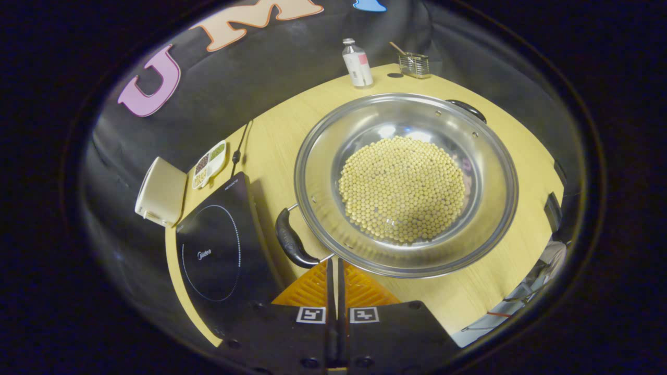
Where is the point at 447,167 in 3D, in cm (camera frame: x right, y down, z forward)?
(17.7, -4.2, 21.4)

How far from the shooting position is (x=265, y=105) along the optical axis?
0.46 meters

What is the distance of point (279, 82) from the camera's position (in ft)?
1.34

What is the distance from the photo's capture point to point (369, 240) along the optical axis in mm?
199

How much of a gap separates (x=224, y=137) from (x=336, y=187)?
0.51 metres

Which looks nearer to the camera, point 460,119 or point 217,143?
point 460,119

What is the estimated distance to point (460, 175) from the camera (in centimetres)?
20.2

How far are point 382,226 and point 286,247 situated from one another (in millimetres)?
125

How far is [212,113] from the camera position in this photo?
378 mm

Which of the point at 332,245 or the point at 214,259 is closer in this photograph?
the point at 332,245

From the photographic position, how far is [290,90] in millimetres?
454

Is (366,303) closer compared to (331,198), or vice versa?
(366,303)

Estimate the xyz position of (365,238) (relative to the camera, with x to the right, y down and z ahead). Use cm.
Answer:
(3.9, 6.7, 20.1)

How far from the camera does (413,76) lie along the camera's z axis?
14.56 inches

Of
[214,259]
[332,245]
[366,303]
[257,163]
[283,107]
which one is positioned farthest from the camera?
[283,107]

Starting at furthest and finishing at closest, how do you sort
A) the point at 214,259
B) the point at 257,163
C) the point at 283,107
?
the point at 283,107 > the point at 257,163 > the point at 214,259

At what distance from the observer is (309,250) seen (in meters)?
0.23

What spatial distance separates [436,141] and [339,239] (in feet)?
0.76

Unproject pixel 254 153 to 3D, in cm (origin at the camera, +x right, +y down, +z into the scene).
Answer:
(-20.3, -10.9, 38.0)

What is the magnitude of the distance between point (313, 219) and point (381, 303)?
12.6cm

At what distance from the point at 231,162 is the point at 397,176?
41.8 centimetres

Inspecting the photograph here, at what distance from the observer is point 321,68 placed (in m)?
0.42

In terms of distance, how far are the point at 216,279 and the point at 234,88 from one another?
560mm
